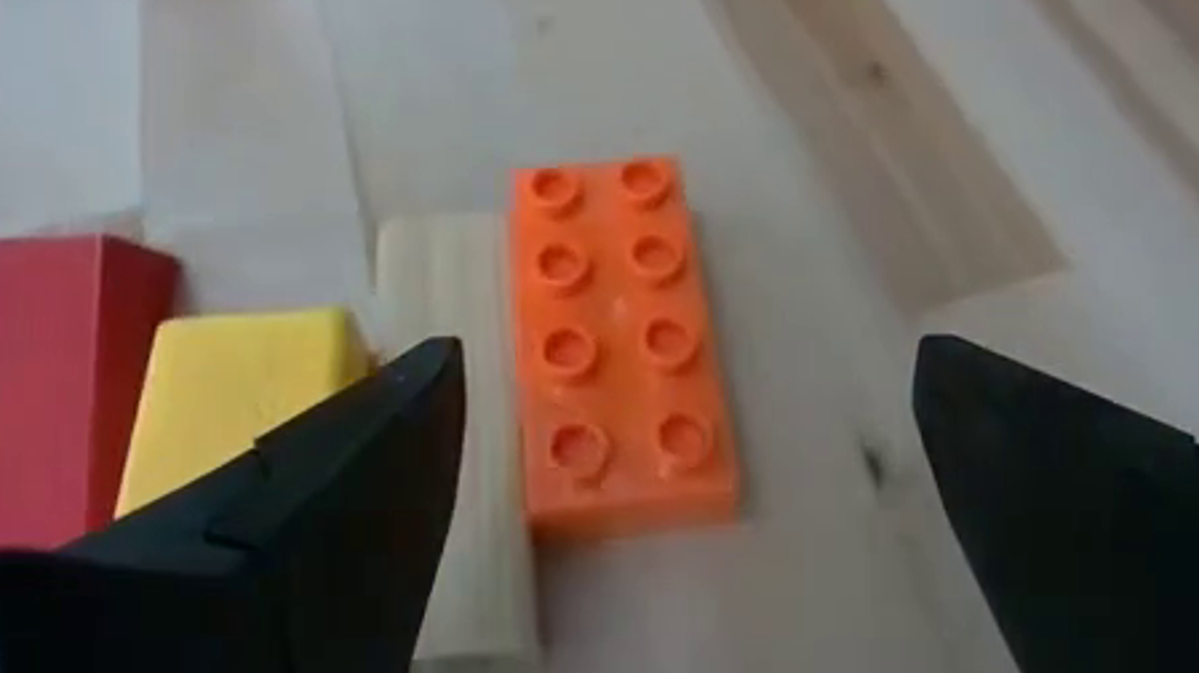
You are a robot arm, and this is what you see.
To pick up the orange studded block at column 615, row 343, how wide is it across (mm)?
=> 32 millimeters.
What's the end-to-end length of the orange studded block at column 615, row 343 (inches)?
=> 2.5 inches.
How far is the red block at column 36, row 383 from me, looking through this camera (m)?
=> 0.132 meters.
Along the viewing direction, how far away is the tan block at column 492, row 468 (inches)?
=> 5.8 inches.
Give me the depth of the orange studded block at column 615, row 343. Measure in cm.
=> 14.0 centimeters.
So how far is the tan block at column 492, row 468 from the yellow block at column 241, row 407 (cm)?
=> 4.4 centimeters.
